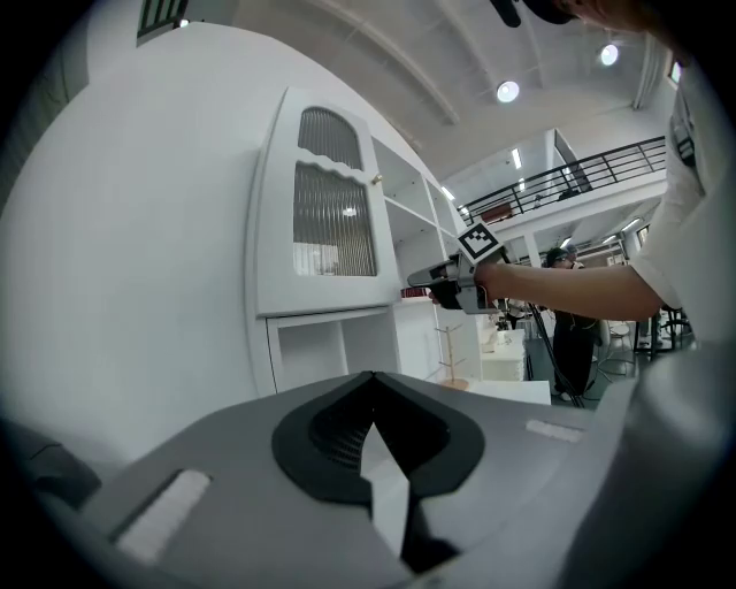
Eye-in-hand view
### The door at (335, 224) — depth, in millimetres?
326 mm

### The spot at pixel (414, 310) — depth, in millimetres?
913 mm

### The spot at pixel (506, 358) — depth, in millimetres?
1028 mm

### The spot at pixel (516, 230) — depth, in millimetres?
3511 mm

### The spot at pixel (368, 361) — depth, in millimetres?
479 mm

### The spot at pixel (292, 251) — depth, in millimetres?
258 mm

